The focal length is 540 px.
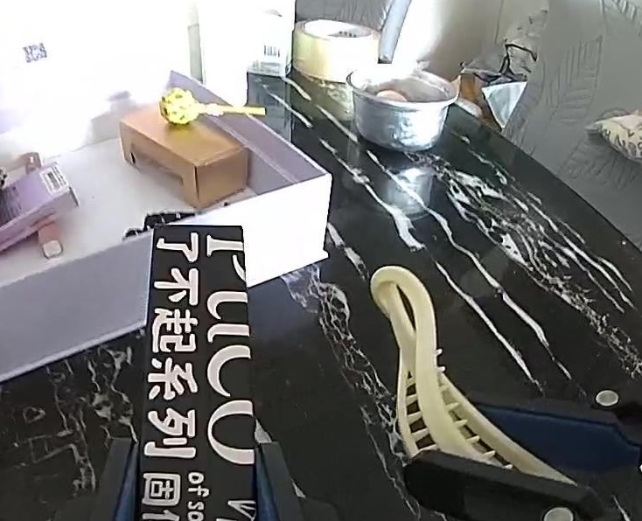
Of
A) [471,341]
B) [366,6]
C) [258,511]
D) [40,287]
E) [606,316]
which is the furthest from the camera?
[366,6]

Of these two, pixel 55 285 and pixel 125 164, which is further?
pixel 125 164

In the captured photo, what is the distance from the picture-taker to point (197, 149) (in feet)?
1.142

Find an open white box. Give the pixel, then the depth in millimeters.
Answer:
(123, 286), 254 millimeters

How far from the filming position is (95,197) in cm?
36.0

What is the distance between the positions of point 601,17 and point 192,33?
0.501 m

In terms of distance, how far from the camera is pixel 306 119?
1.632 ft

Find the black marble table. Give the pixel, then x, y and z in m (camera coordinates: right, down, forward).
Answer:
(456,216), at (0.103, -0.034, 0.398)

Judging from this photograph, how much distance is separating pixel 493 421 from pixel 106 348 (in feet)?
0.659

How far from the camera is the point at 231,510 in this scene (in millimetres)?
99

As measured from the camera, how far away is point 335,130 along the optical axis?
484mm

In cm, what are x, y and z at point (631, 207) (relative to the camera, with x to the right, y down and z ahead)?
(36.8, -6.9, 55.0)

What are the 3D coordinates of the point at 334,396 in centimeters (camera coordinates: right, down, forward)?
(0.8, 6.6, 25.8)

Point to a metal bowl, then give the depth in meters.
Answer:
[403,111], 0.422 meters

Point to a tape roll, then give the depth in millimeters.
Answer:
[338,50], 566 millimeters

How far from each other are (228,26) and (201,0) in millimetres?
35

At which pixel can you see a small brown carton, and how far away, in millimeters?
[184,155], 343 millimeters

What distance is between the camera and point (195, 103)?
36.8cm

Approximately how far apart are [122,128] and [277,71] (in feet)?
0.826

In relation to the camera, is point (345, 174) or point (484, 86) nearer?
point (345, 174)

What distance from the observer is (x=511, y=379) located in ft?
0.921

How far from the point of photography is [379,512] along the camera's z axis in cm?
21.3

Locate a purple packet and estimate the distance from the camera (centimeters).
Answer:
[14,216], 29.5 centimeters
